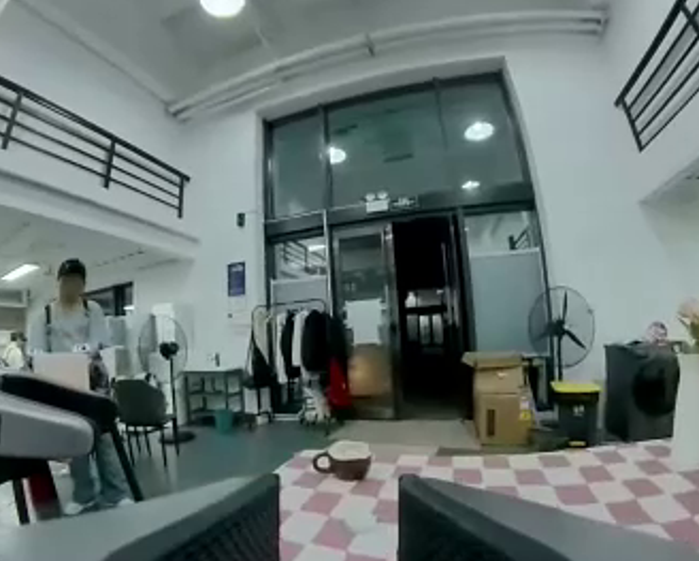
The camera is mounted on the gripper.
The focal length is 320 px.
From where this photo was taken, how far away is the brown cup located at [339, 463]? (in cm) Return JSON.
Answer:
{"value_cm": 62.9}
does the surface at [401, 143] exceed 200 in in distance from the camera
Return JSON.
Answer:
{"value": false}
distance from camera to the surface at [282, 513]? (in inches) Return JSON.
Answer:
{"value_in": 19.5}
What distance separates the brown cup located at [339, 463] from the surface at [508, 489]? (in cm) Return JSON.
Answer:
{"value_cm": 35.6}
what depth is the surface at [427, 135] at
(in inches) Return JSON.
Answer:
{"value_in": 162.4}
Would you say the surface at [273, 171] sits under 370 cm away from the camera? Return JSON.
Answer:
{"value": false}
